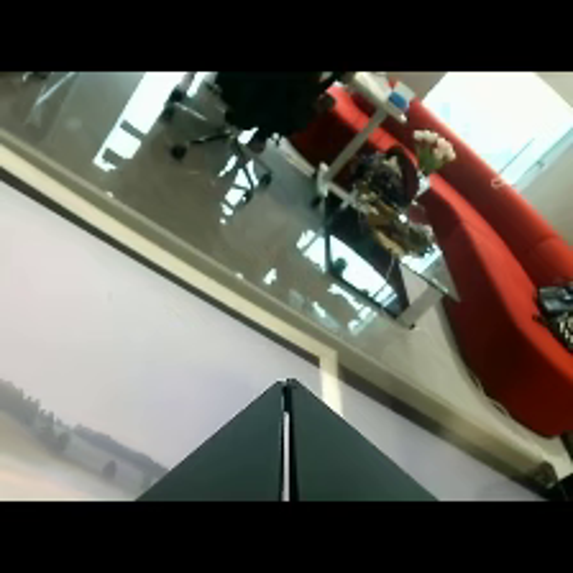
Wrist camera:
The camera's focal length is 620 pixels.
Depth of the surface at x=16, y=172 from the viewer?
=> I'd estimate 97.2 centimetres.
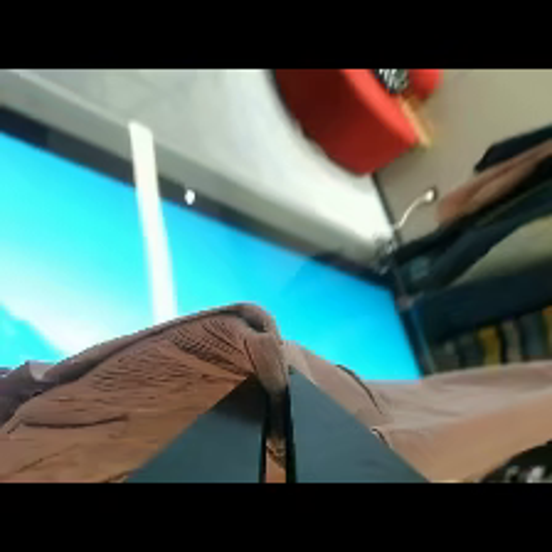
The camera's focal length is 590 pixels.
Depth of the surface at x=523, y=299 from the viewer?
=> I'd estimate 118.5 centimetres.
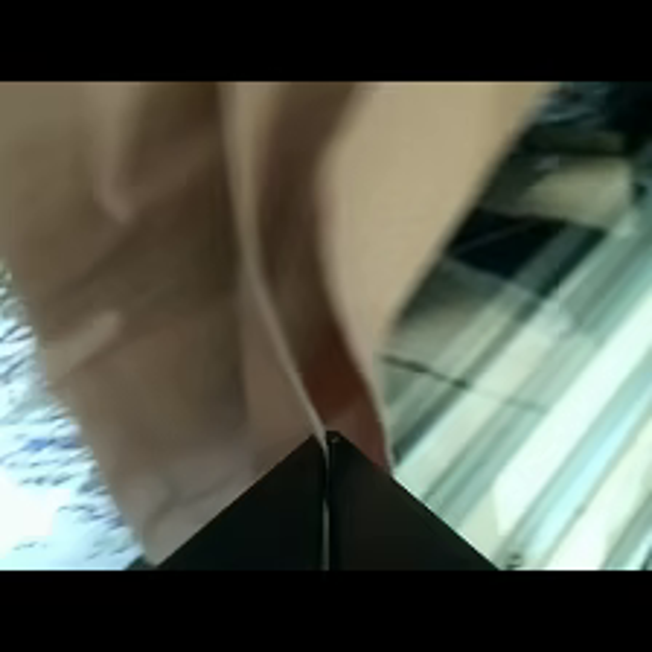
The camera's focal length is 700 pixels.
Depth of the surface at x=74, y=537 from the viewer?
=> I'd estimate 21.6 centimetres.
